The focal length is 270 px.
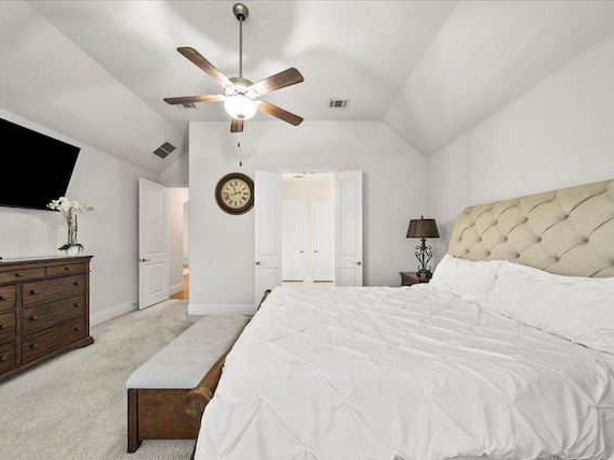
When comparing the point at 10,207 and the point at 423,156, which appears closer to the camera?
the point at 10,207

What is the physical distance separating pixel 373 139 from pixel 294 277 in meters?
4.41

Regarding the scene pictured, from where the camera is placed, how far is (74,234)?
3.32m

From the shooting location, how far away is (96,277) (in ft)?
12.7

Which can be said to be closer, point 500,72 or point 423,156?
point 500,72

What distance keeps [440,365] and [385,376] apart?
0.24m

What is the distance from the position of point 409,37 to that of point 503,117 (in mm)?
1160

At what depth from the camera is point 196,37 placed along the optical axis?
2427 millimetres

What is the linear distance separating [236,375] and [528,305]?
5.53 feet

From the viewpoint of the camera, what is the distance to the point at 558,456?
3.30ft

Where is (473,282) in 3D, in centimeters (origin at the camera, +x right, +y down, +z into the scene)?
(132, 41, 216)

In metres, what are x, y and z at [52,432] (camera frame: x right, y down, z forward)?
(-1.67, 1.33, 1.74)

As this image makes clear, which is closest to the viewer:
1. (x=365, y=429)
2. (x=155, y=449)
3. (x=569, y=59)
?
(x=365, y=429)

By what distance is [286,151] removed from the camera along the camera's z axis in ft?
14.3

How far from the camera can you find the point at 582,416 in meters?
1.02

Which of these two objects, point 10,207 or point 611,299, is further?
point 10,207

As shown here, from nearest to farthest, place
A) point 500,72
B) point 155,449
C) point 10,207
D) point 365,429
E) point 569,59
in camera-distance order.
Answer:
1. point 365,429
2. point 155,449
3. point 569,59
4. point 500,72
5. point 10,207

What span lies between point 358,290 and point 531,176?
1738 millimetres

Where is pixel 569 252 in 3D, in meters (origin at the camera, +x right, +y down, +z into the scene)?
(1.66, 0.14, 1.73)

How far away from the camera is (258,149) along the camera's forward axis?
171 inches

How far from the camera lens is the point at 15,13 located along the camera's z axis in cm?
206

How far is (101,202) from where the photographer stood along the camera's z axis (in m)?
3.98

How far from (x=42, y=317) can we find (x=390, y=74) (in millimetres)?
4376
